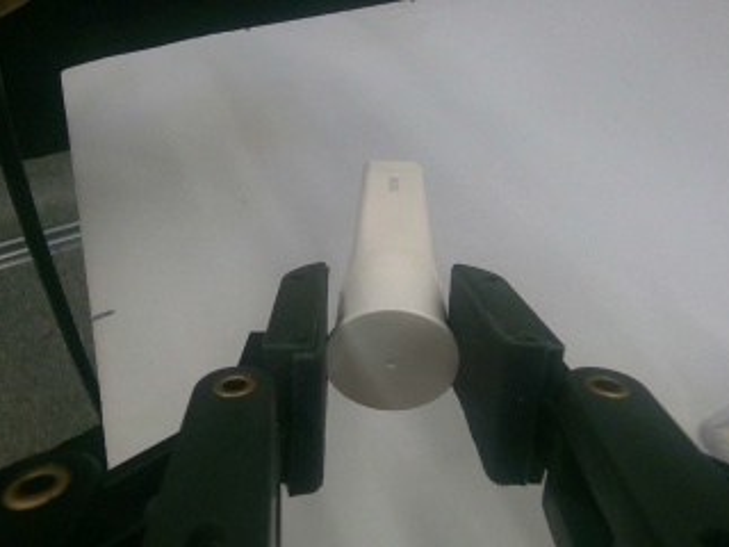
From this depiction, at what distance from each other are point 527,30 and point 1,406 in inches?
40.82

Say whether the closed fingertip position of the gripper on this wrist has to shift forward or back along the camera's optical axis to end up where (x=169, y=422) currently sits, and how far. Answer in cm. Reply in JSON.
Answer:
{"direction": "forward", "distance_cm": 5.5}

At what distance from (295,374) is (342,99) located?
0.251 metres

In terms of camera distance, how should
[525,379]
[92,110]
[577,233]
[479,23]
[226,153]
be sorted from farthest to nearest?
1. [479,23]
2. [92,110]
3. [226,153]
4. [577,233]
5. [525,379]

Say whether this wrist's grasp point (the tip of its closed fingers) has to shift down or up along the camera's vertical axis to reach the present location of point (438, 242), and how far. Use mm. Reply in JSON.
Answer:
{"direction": "up", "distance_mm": 20}

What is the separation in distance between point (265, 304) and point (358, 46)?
21.2 centimetres

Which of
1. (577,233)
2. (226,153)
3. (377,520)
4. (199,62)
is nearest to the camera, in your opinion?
(377,520)

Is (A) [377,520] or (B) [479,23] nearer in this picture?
(A) [377,520]

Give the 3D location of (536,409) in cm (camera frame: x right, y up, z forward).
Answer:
(2.5, -2.0, 7.3)

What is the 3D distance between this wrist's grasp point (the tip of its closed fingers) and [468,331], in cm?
3.3

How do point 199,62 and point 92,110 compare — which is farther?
point 199,62

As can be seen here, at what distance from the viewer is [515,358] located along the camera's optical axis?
6.9cm

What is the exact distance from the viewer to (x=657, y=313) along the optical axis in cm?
20.6

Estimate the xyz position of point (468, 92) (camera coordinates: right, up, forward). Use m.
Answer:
(0.062, 0.108, 0.300)

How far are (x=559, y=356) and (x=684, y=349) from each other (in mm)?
159

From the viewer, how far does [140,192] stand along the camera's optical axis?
0.778 feet

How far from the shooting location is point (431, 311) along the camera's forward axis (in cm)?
8.0

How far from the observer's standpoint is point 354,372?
8.2 cm

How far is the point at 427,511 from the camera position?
6.07 inches

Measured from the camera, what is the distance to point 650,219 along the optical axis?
239 mm

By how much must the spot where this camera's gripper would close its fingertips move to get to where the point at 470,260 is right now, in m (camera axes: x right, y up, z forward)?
(0.044, 0.012, 0.107)

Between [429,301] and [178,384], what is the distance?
12.7 cm

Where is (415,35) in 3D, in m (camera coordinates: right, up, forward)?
(0.035, 0.163, 0.340)

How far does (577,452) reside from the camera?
6.3 cm

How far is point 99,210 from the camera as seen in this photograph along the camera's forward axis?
0.229 m

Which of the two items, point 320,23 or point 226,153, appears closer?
point 226,153
